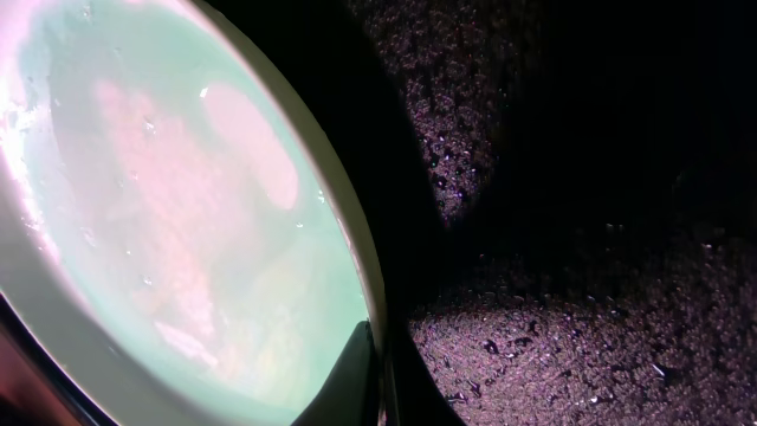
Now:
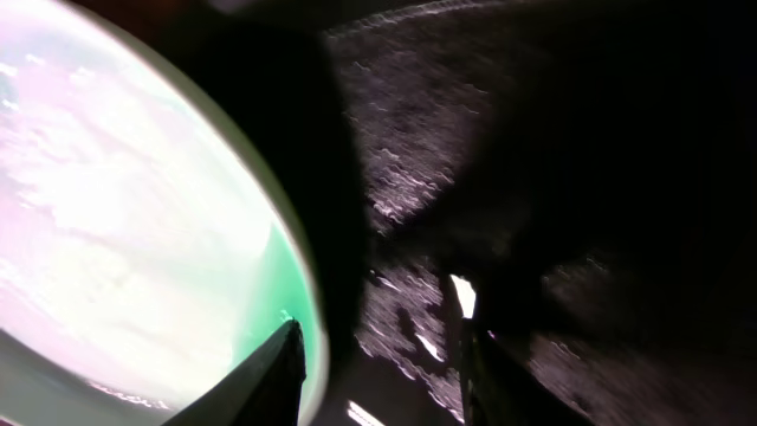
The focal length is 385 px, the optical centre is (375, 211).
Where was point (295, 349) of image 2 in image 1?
on the gripper
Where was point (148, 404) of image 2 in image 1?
out of view
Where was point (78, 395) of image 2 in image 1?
out of view
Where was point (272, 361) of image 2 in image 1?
on the gripper
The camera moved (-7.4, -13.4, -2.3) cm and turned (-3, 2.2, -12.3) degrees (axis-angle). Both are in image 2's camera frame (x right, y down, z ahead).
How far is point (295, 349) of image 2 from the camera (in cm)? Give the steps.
In image 1: it moves with the camera, so can't triangulate
Depth ≈ 8.5 cm
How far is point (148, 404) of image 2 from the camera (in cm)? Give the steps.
In image 1: out of view, so can't triangulate
Depth ≈ 16.6 cm
